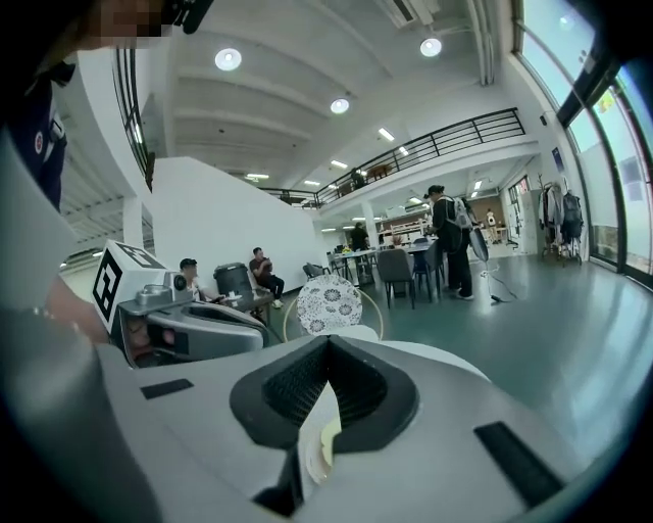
closer to camera: the spot at (395, 238) or the spot at (379, 125)? Format: JSON
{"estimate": "spot at (395, 238)"}
Give me the difference in range between the spot at (220, 156) and the spot at (395, 258), the first being farther. I need it in feet. Format: JSON
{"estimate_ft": 9.1}
please estimate depth for the spot at (264, 322)
I need it in feet. Format: JSON
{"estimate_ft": 5.0}
